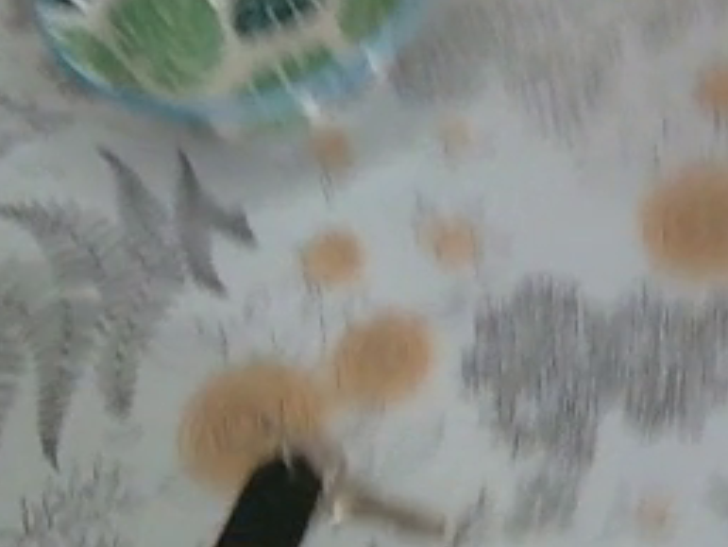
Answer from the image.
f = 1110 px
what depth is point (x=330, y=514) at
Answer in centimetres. 31.0cm
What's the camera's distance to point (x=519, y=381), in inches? 12.5in
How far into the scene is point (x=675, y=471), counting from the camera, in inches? 11.5in
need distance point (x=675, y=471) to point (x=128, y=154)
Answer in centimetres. 21.1cm
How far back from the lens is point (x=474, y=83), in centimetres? 37.5cm
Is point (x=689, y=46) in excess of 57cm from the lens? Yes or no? No
